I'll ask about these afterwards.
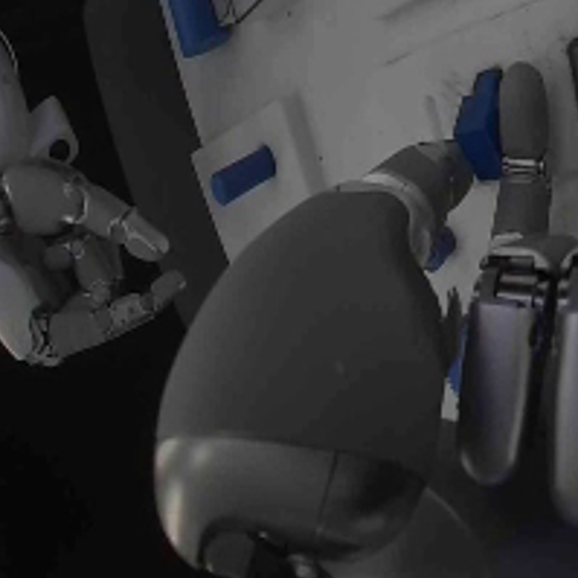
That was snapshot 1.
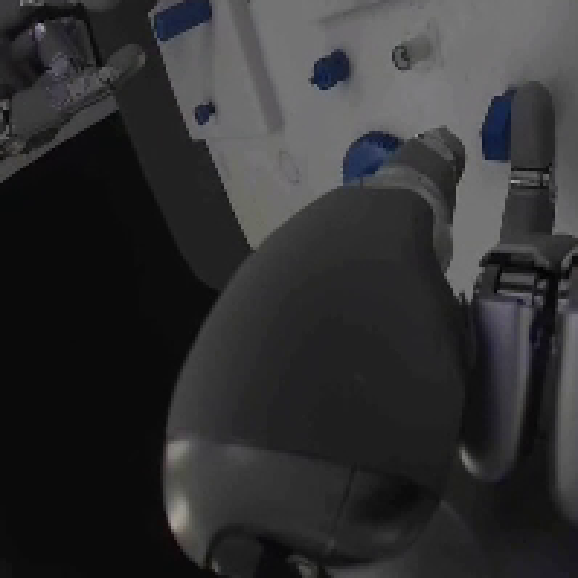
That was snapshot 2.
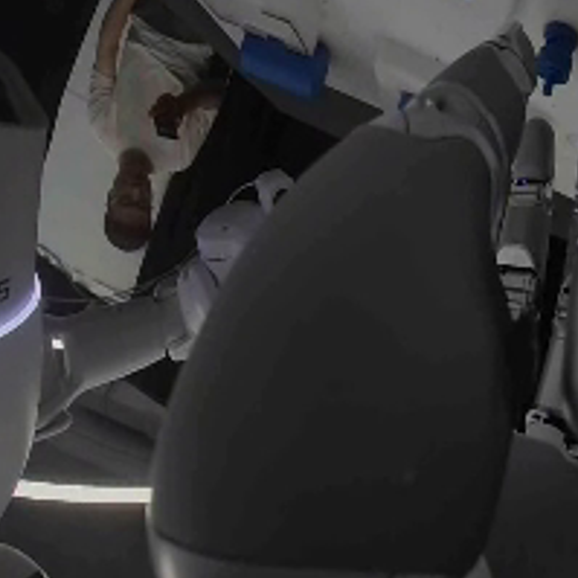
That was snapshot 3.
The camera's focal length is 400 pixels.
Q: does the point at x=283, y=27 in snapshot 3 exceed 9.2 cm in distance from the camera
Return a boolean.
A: true
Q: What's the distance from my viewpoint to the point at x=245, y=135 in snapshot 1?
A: 25.2 cm
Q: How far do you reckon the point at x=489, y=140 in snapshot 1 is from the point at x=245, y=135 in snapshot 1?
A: 17.5 cm
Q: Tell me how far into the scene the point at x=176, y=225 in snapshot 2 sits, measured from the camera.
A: 68.4 cm
